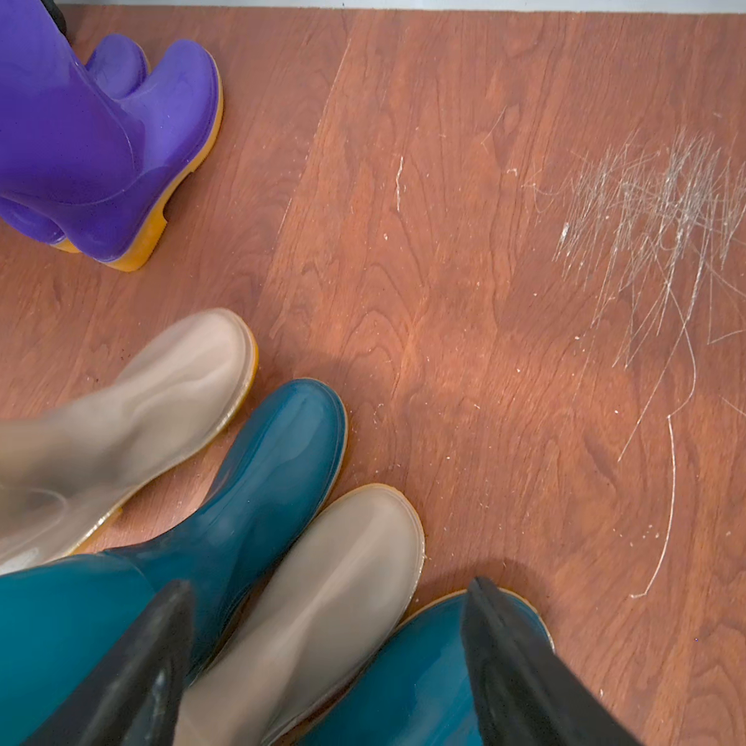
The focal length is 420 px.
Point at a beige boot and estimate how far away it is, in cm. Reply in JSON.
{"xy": [331, 604], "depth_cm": 25.8}
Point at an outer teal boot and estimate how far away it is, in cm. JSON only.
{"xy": [409, 703], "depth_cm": 24.1}
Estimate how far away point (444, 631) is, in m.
0.260
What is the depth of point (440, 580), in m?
0.301
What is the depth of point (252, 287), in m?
0.391
